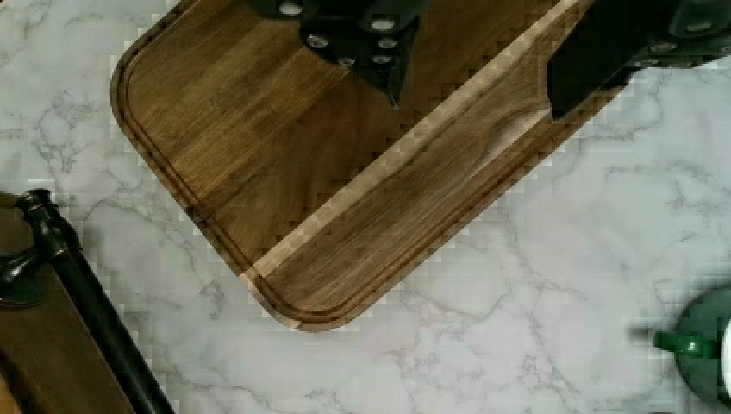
> How much distance separates the camera from the spot at pixel (124, 385)? Tell me briefly.
Roughly 37.2cm.
> how far is the spot at pixel (440, 373) from the spot at pixel (226, 195) in real life
Tell me briefly.
About 23.0cm, straight-line.
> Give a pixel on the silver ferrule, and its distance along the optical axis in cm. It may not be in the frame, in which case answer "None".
None
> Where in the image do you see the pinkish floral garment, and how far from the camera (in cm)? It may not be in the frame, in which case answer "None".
None
> depth from camera for the dark cutting board @ (328, 163)
Tell me briefly. It may not be in the frame, in which case answer "None".
Roughly 44.5cm from the viewpoint.
> Find the long black bar handle. Give the pixel, then the depth in cm. It may not be in the frame, in which case answer "None".
(100, 314), 37.9cm
